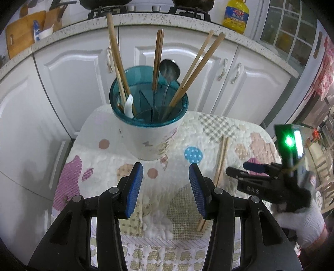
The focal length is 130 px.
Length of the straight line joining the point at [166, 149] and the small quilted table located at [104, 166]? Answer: approximately 12.9 cm
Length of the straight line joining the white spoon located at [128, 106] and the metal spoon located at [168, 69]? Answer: approximately 10.0 cm
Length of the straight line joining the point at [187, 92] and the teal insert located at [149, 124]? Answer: approximately 43.8 cm
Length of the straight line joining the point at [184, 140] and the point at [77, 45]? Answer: approximately 51.1 cm
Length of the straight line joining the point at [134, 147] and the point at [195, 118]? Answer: approximately 19.4 cm
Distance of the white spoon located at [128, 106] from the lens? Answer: approximately 14.3 cm
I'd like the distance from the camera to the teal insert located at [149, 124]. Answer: approximately 15.7 cm
